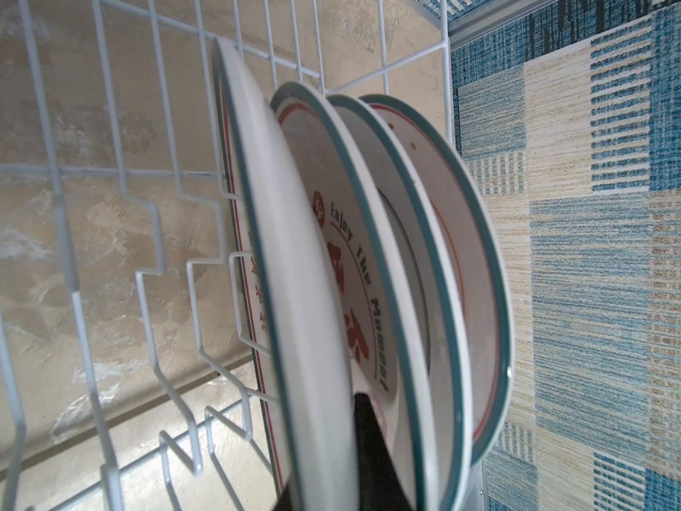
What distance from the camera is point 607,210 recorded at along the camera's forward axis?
0.42 metres

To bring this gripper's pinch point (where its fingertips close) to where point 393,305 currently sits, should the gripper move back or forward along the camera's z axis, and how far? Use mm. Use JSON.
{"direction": "back", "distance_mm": 28}

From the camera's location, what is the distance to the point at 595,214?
432 millimetres

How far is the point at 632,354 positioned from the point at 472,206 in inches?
21.03

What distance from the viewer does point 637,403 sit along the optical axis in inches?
17.24

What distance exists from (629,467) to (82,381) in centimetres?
71.9

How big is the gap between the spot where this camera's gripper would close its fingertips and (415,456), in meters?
0.03

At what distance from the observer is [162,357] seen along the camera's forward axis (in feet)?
0.61

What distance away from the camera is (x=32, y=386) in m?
0.15

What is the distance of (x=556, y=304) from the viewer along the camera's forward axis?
0.49m

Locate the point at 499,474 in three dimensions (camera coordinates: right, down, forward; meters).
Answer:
(0.344, 0.440, 0.624)

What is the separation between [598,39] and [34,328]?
66.2 cm

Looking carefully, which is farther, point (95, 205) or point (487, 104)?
point (487, 104)

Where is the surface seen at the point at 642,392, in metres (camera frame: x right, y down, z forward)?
(0.457, 0.194, 0.432)

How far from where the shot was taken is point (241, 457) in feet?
0.75

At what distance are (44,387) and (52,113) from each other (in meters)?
0.13

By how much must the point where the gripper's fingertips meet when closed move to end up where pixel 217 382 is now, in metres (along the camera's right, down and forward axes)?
(-0.090, 0.038, 0.116)

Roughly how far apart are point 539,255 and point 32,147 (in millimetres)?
614

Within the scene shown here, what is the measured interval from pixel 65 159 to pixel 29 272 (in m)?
0.06

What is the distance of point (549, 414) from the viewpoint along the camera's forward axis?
52.9cm

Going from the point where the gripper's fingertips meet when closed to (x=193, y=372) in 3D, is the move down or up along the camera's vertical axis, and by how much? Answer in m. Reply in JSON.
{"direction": "down", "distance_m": 0.027}

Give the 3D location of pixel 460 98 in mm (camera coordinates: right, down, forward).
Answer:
(231, -283, 537)

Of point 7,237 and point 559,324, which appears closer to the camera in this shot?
point 7,237

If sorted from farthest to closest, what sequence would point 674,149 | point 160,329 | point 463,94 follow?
point 463,94 → point 674,149 → point 160,329

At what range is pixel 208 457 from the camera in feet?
0.69

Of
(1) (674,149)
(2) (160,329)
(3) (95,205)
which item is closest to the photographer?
(3) (95,205)
